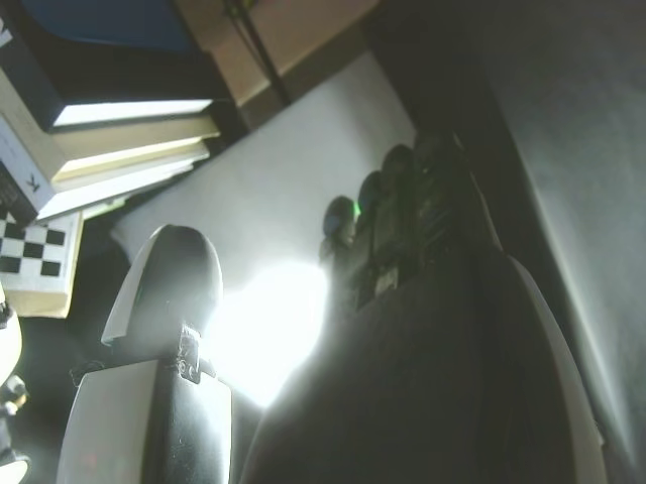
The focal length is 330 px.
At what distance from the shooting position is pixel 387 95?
32.1cm

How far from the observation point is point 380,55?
319mm

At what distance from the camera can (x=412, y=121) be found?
0.339m

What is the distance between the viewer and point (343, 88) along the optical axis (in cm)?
31.3

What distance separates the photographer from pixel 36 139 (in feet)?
0.640

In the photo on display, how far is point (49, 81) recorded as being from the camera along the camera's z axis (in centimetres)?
17.0
